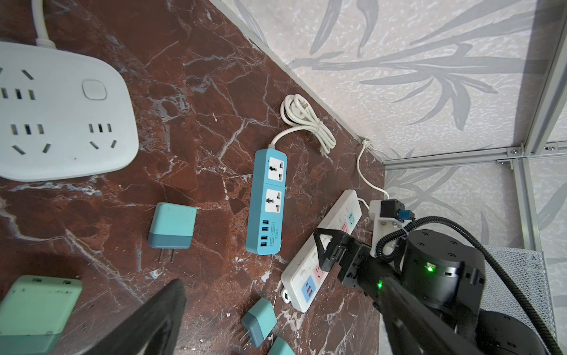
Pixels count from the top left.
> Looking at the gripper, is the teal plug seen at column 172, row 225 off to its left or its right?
Hmm, left.
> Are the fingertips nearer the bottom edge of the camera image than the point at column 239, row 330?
No.
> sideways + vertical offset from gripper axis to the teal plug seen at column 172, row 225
It's 0.121 m to the left and 0.058 m down.
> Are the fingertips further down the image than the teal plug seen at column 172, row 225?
Yes.
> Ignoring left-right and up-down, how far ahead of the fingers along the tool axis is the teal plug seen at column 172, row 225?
Roughly 0.116 m.
